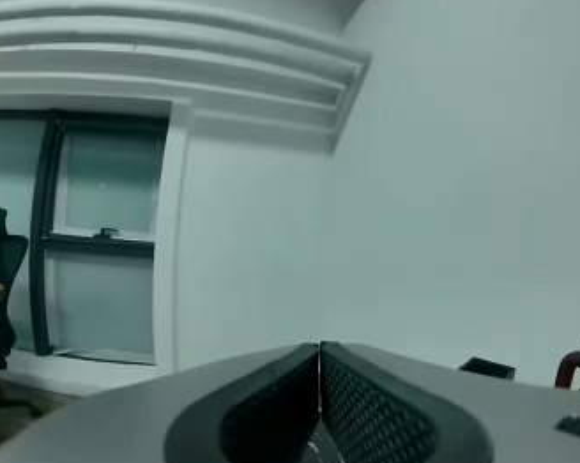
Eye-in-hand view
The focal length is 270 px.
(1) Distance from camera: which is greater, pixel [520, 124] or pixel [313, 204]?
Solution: pixel [313, 204]
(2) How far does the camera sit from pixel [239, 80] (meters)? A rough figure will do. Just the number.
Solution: 1.5
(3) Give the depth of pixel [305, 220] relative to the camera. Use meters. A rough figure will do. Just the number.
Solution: 1.6
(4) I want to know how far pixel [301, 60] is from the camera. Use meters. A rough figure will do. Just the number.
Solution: 1.3
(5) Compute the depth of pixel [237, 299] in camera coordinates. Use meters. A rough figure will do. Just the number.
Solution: 1.6
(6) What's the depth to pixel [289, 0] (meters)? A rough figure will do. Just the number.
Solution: 1.5
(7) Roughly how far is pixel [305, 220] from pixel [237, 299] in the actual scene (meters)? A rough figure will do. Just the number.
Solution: 0.6
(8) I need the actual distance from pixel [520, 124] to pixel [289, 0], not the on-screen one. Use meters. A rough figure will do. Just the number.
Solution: 1.7
